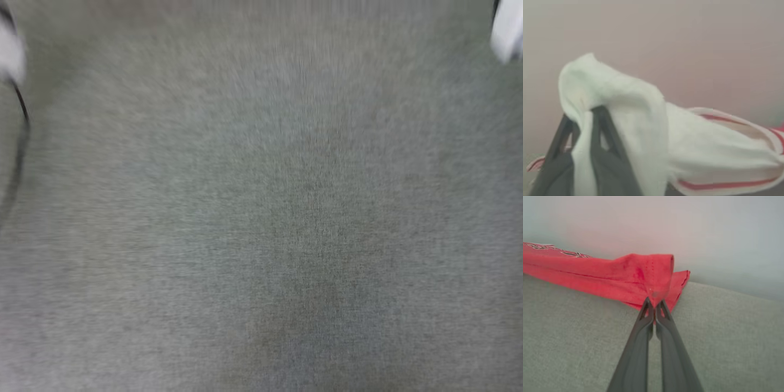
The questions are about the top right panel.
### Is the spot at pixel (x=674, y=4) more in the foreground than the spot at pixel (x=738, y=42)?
Yep

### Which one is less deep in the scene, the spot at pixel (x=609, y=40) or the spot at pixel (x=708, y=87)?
The spot at pixel (x=609, y=40)

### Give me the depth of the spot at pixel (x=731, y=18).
Roughly 38.0 centimeters

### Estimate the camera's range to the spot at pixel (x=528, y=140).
Roughly 39.4 centimeters

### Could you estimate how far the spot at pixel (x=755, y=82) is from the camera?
Roughly 46.1 centimeters

